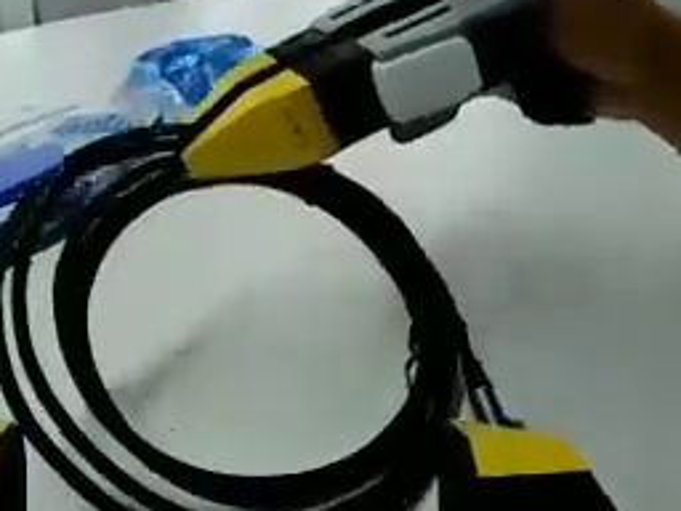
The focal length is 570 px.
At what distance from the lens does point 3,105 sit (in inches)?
18.08

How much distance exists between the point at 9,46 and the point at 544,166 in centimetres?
83.6

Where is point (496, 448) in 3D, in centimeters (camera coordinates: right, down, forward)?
(3.1, 3.8, 10.4)

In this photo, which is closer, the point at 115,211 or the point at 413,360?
the point at 115,211

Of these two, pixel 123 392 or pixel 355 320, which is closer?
pixel 123 392

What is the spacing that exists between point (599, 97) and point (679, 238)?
5.25 inches

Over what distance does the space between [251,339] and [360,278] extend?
0.062m

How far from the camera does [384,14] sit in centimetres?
19.9

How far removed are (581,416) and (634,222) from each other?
16.9cm

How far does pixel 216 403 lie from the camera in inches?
6.97

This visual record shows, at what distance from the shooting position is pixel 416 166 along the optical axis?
1.180 feet

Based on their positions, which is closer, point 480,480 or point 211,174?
point 480,480

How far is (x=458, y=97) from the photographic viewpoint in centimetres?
16.6

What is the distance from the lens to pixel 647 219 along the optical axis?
0.996 ft

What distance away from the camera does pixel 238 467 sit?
0.155 m

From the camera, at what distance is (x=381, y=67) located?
15.9 cm

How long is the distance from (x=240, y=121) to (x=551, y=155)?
29.3cm

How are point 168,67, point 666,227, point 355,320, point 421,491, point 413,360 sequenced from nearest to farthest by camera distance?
point 421,491 → point 413,360 → point 355,320 → point 666,227 → point 168,67

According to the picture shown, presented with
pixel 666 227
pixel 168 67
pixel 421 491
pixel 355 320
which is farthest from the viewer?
pixel 168 67

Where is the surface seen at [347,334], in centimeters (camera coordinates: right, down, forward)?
(0.3, 3.0, 21.3)

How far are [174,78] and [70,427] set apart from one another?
0.299 meters

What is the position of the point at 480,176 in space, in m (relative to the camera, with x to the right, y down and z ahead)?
(0.089, -0.047, 0.348)

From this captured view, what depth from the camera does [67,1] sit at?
4.614 ft
